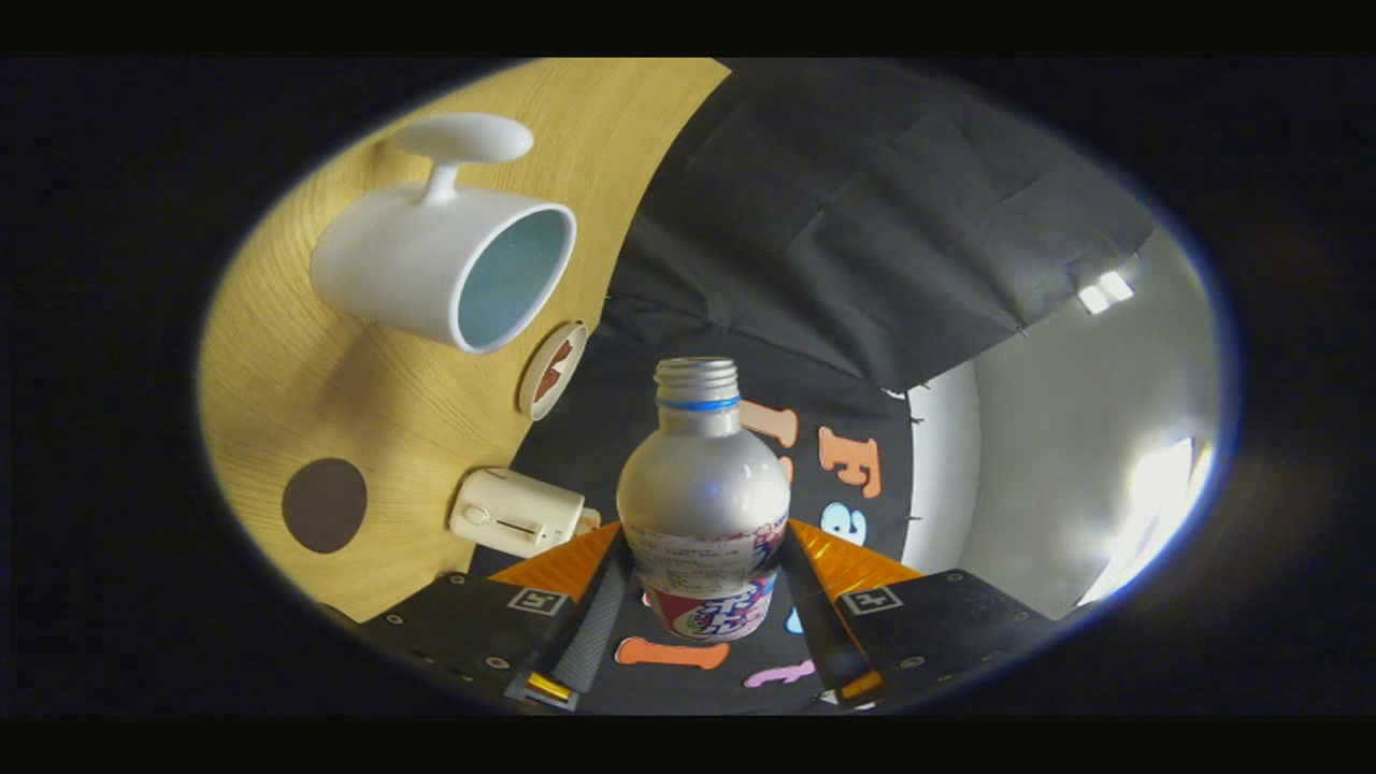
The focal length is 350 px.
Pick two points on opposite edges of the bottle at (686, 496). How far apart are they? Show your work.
Actual size ≈ 5.8 cm
Edge pixels: (618, 488), (787, 509)
Size in pixels = √((787 - 618)² + (509 - 488)²) = 170 px
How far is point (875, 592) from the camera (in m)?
0.074
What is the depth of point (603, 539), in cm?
12.4
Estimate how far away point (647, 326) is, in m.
0.915
